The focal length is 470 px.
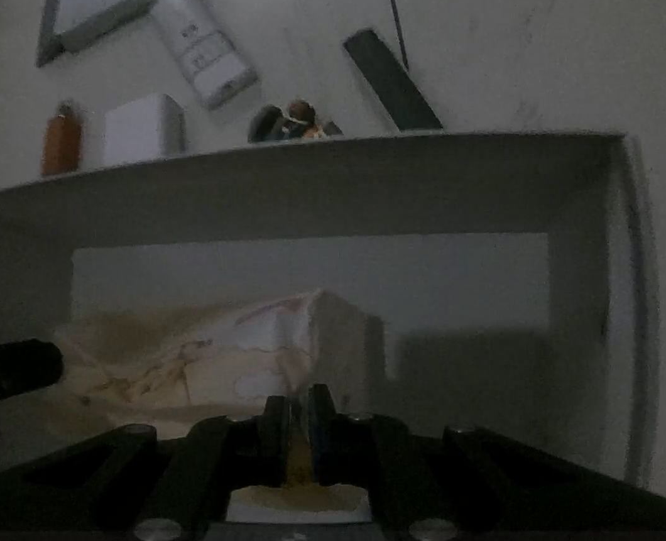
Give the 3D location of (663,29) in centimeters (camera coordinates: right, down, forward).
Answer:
(27.5, -20.0, 27.6)

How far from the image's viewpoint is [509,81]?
0.955 ft

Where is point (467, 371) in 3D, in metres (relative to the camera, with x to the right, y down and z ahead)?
(0.077, 0.057, 0.255)

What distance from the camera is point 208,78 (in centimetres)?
31.5

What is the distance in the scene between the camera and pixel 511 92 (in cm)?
29.0

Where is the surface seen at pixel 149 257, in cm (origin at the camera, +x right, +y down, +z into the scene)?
(-12.8, -1.0, 31.0)

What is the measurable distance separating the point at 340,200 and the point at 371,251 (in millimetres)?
59

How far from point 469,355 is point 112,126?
0.995 feet

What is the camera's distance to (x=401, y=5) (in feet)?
1.036

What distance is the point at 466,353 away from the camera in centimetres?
25.7

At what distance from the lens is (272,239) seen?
0.290m

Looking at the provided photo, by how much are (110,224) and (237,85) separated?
0.447ft

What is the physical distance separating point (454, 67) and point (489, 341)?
0.188 meters

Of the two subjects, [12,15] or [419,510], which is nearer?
[419,510]

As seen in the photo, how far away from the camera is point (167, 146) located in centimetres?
30.9

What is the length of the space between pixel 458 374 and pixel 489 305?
0.043 m

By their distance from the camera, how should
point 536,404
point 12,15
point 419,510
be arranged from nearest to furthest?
point 419,510
point 536,404
point 12,15

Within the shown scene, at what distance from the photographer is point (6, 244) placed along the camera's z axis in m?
0.252

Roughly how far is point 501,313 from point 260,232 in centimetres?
15.0

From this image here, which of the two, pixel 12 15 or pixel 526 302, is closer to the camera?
pixel 526 302

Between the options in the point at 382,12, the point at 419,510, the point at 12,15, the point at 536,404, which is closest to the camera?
the point at 419,510

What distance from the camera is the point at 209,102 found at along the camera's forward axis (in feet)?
1.031
